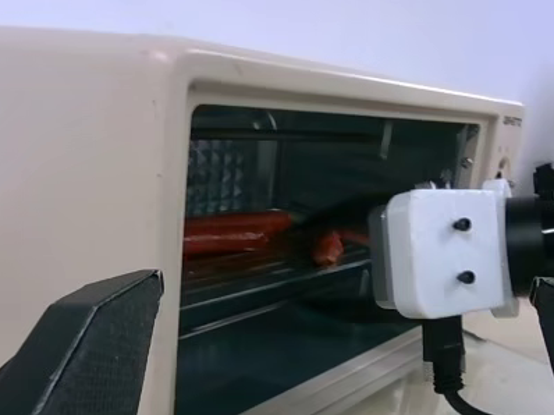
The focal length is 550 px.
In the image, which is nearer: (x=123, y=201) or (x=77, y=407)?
(x=77, y=407)

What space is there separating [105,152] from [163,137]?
0.111ft

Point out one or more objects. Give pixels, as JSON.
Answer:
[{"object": "oven", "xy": [73, 201]}]

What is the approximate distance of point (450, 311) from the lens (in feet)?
0.702

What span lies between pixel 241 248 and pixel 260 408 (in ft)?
0.406

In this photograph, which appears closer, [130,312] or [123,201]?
[130,312]

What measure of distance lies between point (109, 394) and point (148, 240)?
0.116 meters

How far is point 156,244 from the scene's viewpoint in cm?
18.8

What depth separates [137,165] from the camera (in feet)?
0.620

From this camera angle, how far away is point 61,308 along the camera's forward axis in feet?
0.253

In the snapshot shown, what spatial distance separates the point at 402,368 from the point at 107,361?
0.276m

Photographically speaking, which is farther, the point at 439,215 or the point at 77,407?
the point at 439,215

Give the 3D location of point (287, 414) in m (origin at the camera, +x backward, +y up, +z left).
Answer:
(-0.261, -0.101, -0.005)

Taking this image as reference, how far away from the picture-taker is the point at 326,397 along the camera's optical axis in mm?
280

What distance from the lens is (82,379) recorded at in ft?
0.224

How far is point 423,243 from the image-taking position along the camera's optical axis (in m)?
0.212

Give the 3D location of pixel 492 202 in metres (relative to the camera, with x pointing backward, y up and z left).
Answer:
(-0.224, 0.002, -0.089)

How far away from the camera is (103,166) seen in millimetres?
203
